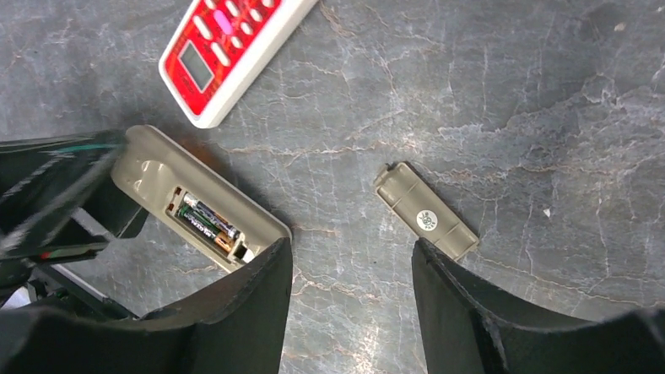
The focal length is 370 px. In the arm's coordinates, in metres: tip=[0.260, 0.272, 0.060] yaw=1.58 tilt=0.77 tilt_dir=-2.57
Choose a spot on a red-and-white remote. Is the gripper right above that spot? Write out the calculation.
Red-and-white remote: at (229, 37)
Where the gripper would land: (397, 212)
Gap right in the picture ≈ -0.094 m
Gap up in the picture ≈ 0.092 m
Picture right, in the arm's axes = (cos(yaw), sin(yaw)) = (cos(1.58), sin(1.58)) = (-0.009, 1.000)
Picture up, in the arm's axes = (-sin(yaw), cos(yaw)) = (-1.000, -0.009)
Move = gap right × picture right + gap up × picture up = -0.094 × (-0.009, 1.000) + 0.092 × (-1.000, -0.009) = (-0.091, -0.095) m
Goal = tip + move = (0.260, 0.272) + (-0.091, -0.095) = (0.169, 0.177) m
Length of the move = √((-0.091)² + (-0.095)²) = 0.132 m
Lined up (within 0.02 m)? 0.132 ≥ 0.02, so no
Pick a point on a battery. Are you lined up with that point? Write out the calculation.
Battery: at (192, 202)
Where the gripper would land: (397, 212)
Gap right in the picture ≈ -0.129 m
Gap up in the picture ≈ -0.004 m
Picture right, in the arm's axes = (cos(yaw), sin(yaw)) = (cos(1.58), sin(1.58)) = (-0.009, 1.000)
Picture up, in the arm's axes = (-sin(yaw), cos(yaw)) = (-1.000, -0.009)
Move = gap right × picture right + gap up × picture up = -0.129 × (-0.009, 1.000) + (-0.004) × (-1.000, -0.009) = (0.005, -0.129) m
Goal = tip + move = (0.260, 0.272) + (0.005, -0.129) = (0.265, 0.143) m
Length of the move = √(0.005² + (-0.129)²) = 0.129 m
Lined up (within 0.02 m)? 0.129 ≥ 0.02, so no
